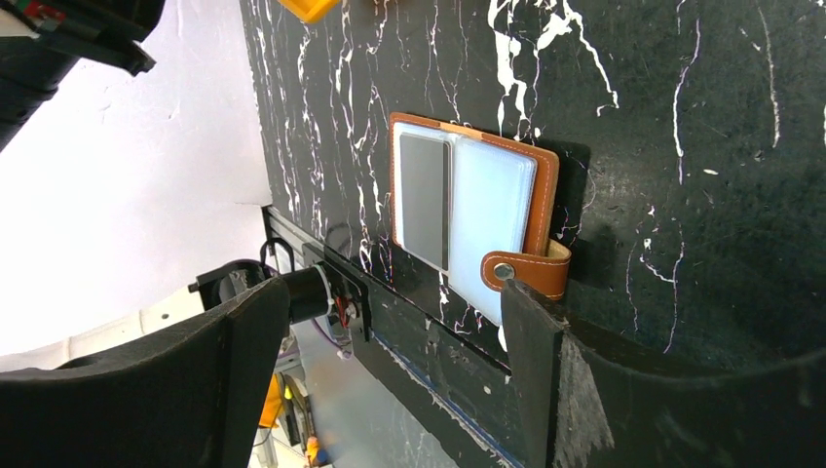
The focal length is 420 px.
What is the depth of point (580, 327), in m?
0.097
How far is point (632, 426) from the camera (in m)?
0.062
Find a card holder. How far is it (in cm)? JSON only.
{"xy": [532, 262], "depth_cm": 18.7}
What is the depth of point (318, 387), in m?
0.746
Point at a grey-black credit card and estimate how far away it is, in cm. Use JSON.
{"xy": [423, 151], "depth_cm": 27.3}
